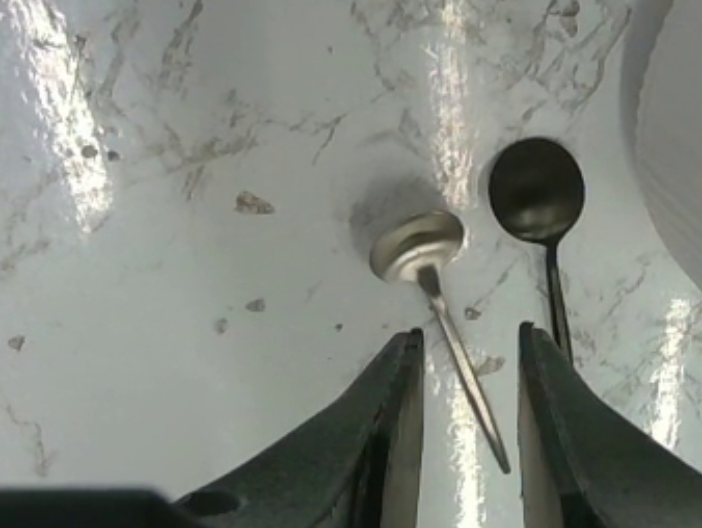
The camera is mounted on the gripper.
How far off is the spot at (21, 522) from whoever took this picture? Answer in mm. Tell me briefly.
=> Relative to the camera, the spot at (21, 522) sits at a depth of 36 mm.
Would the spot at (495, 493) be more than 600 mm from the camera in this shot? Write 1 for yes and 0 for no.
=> 0
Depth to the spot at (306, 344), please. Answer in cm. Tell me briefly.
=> In this image, the depth of the spot at (306, 344) is roughly 26.3 cm.
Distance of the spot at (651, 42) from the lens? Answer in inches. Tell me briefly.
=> Relative to the camera, the spot at (651, 42) sits at a depth of 9.2 in.
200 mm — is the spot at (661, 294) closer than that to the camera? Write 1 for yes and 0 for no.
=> 0
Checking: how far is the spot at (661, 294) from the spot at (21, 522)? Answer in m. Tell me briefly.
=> The straight-line distance between the spot at (661, 294) and the spot at (21, 522) is 0.279 m.
